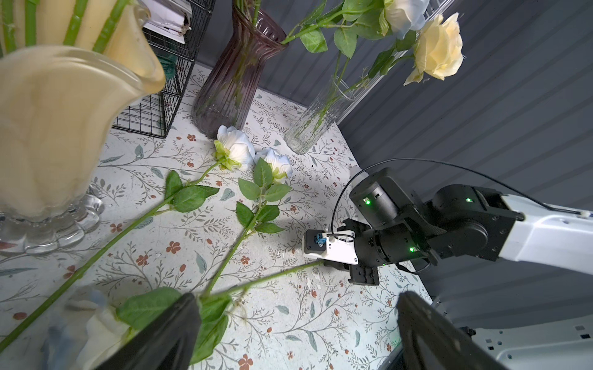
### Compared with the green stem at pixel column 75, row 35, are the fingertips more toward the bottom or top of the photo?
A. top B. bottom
B. bottom

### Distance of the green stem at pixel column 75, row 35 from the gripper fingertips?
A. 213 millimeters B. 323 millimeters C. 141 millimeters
A. 213 millimeters

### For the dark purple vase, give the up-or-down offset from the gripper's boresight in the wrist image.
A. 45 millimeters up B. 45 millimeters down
A. 45 millimeters up

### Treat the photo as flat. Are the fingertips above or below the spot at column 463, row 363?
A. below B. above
B. above

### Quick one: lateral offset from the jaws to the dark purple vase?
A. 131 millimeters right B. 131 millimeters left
B. 131 millimeters left

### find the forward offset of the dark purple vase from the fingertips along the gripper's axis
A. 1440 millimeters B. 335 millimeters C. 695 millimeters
B. 335 millimeters

